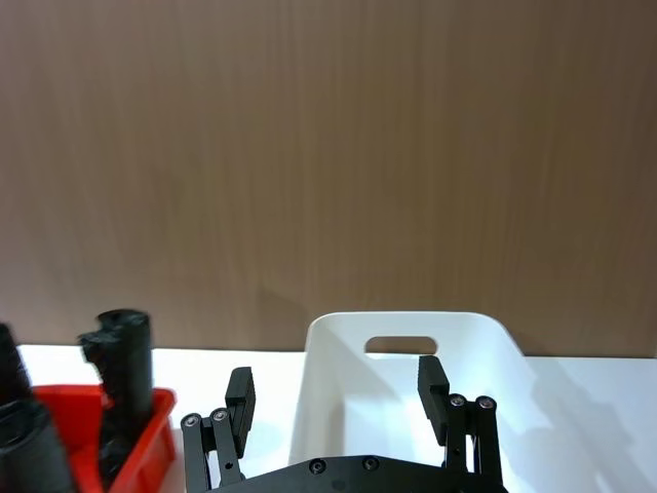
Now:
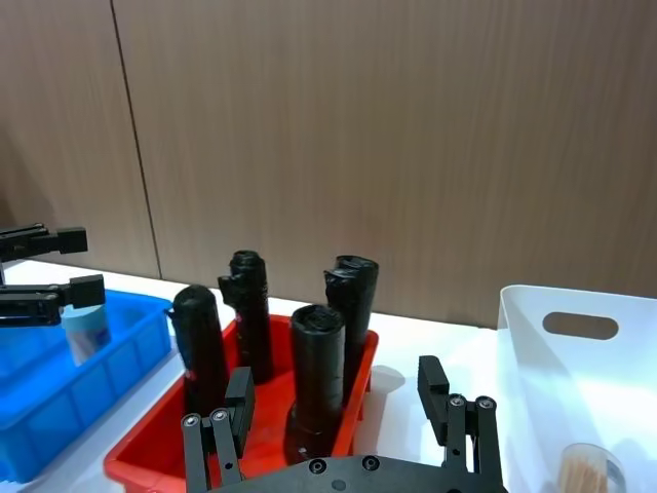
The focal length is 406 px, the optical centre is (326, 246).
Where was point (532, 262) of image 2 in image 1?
[359, 279]
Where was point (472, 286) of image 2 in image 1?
[305, 309]
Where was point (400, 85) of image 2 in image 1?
[189, 96]
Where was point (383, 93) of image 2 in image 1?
[171, 106]
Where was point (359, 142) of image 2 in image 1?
[156, 162]
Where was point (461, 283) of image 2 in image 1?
[294, 308]
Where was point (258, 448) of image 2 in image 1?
out of view
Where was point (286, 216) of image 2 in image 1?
[90, 251]
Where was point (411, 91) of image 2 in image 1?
[201, 103]
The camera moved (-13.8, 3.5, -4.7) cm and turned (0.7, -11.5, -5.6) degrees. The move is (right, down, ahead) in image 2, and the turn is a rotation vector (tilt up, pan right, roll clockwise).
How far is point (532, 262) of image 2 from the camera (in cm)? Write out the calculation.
Same point in image 1: (359, 279)
Lens distortion: small
Corrected for the turn = (359, 279) rotated by (-0.7, 11.5, 5.6) degrees = (440, 293)
Shift in x = 440 - 532 = -92 px
Pixels from centre = 440 - 326 = 114 px
Depth = (focal length * move right - pixels from centre * move ahead) / shift = (406 * (-13.8) - 114 * (-4.7)) / (-92) = (-5602.8 - (-535.8)) / (-92) = -5067 / (-92) = 55.1 cm
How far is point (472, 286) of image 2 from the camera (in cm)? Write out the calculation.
Same point in image 1: (305, 309)
Lens distortion: small
Corrected for the turn = (305, 309) rotated by (-0.7, 11.5, 5.6) degrees = (380, 316)
Shift in x = 380 - 472 = -92 px
Pixels from centre = 380 - 326 = 54 px
Depth = (focal length * move right - pixels from centre * move ahead) / shift = (406 * (-13.8) - 54 * (-4.7)) / (-92) = (-5602.8 - (-253.8)) / (-92) = -5349 / (-92) = 58.1 cm
